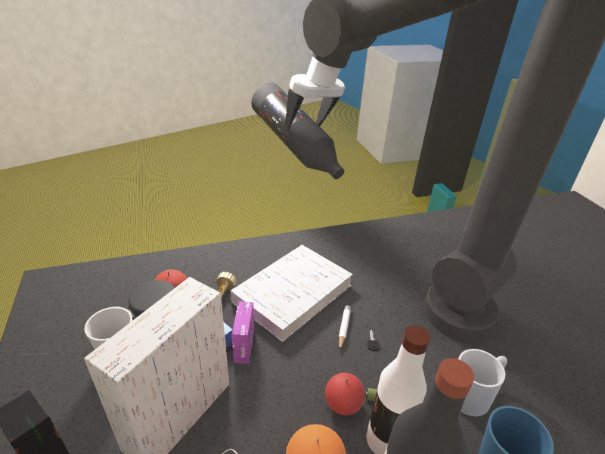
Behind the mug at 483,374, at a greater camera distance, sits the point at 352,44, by thirteen centimetres.
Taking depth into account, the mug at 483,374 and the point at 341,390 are twenty-five centimetres apart.
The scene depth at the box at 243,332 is sixty-nine centimetres.
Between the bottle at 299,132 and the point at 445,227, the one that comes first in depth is the bottle at 299,132.
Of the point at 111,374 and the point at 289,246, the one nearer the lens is the point at 111,374.
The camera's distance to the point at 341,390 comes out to sixty-three centimetres.
